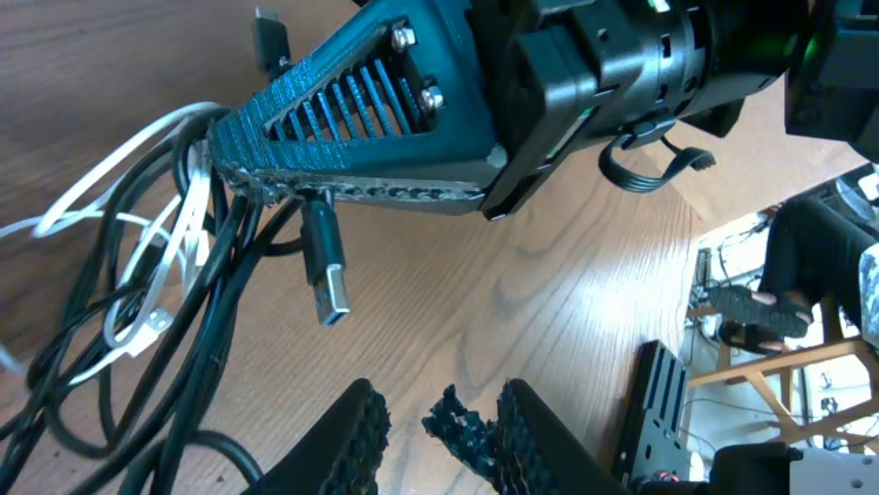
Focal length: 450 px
fingertip offset to the black USB plug at [327, 275] = 0.03 metres left / 0.01 metres up / 0.03 metres forward.
